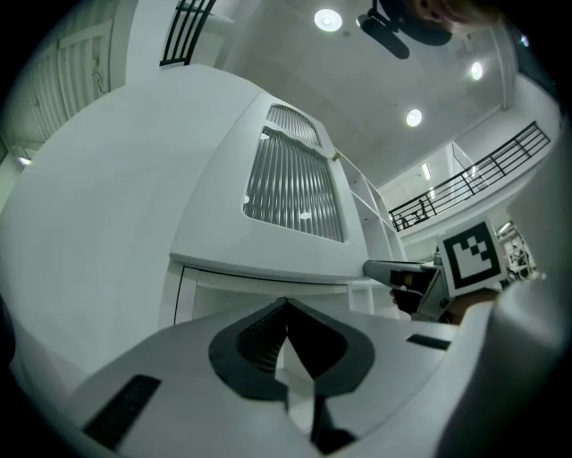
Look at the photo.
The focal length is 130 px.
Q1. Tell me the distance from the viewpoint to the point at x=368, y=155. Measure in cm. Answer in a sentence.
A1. The estimated depth of the point at x=368, y=155 from the camera is 382.0 cm.

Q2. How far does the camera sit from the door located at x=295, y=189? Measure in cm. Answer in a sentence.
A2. The depth of the door located at x=295, y=189 is 21.7 cm.

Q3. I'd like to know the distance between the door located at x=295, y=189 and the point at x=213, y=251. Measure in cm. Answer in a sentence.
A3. Between the door located at x=295, y=189 and the point at x=213, y=251, the distance is 15.6 cm.

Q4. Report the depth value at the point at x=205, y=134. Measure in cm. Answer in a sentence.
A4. In camera coordinates, the point at x=205, y=134 has a depth of 53.0 cm.

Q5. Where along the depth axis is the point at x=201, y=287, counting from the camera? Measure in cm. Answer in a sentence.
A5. Seen from the camera, the point at x=201, y=287 lies at a depth of 12.0 cm.

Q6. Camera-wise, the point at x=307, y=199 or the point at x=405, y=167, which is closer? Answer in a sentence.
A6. Of the point at x=405, y=167 and the point at x=307, y=199, the one nearer the lens is the point at x=307, y=199.

